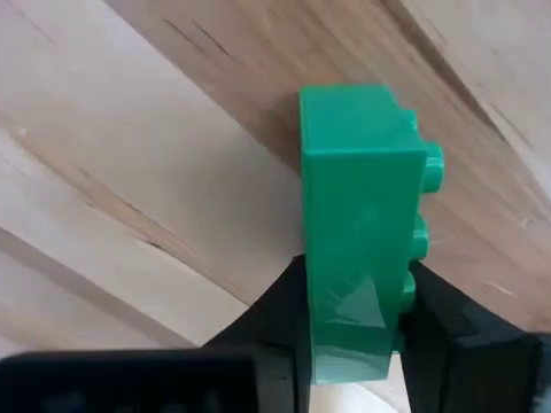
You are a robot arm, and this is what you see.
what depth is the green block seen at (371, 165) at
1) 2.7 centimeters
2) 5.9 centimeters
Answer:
2
